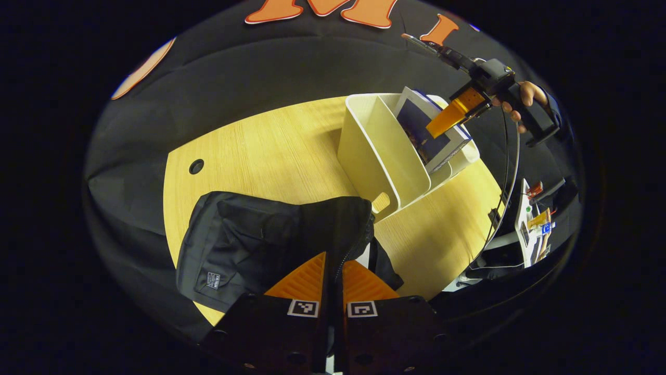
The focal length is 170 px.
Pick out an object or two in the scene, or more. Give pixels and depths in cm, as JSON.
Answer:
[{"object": "bag", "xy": [249, 245], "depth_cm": 29.7}]

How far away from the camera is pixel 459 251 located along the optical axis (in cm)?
36.5

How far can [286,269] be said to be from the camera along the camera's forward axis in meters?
0.28

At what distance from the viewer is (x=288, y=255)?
0.30m

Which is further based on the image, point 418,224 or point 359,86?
point 359,86

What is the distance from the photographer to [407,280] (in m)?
0.33

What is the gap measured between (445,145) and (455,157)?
175 mm

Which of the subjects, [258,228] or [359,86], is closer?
[258,228]

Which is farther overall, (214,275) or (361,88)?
(361,88)

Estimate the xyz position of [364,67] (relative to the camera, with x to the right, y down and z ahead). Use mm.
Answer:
(111, -473, 413)

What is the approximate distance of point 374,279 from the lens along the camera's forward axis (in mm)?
95

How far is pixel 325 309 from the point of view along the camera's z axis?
6.6cm

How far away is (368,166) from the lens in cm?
31.0

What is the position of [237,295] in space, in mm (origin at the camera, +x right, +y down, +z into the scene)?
(-194, 241, 231)

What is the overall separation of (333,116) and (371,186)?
0.35m

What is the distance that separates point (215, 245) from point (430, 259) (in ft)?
1.73

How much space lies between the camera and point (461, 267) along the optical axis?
344 millimetres

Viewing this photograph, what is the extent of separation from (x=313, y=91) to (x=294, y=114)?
4.52 inches
